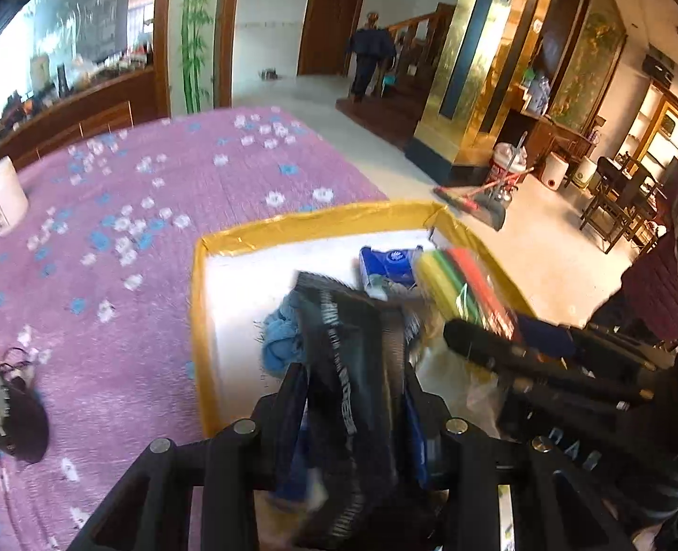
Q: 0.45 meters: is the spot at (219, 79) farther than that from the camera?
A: yes
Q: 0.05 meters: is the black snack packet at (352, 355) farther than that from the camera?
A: yes
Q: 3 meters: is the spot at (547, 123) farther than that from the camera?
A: no
